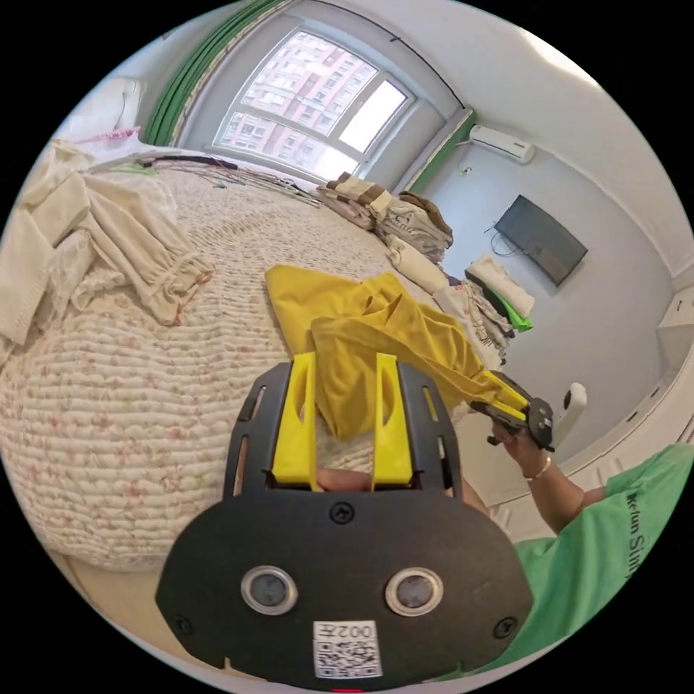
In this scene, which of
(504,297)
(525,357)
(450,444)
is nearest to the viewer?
(450,444)

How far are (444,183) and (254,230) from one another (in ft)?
10.119

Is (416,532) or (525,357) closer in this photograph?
(416,532)

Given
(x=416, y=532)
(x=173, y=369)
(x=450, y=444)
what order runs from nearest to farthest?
(x=416, y=532) < (x=450, y=444) < (x=173, y=369)

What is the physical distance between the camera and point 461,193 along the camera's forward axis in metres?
1.935

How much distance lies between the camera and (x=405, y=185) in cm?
216.3

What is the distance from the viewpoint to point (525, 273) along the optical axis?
1623 millimetres

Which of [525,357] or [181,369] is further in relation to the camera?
[525,357]

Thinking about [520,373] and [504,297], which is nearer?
[504,297]

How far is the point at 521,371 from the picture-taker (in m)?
1.807

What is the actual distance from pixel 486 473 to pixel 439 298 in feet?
5.080

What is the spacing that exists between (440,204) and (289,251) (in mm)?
2897

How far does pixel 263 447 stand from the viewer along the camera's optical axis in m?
0.067

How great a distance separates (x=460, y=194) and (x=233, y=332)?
10.274 ft

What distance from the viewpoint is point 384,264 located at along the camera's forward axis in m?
0.680

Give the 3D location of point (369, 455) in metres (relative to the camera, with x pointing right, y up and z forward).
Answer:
(0.021, -0.112, 0.211)

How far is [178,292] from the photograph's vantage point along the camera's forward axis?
0.558 feet

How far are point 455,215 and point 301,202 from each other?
92.53 inches

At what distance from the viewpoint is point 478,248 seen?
196.8cm

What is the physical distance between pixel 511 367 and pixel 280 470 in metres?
2.612

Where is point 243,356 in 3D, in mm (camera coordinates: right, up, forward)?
(-105, -2, 186)

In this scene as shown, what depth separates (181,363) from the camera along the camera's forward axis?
5.84 inches

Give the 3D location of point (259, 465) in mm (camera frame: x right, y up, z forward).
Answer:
(-32, -39, 61)
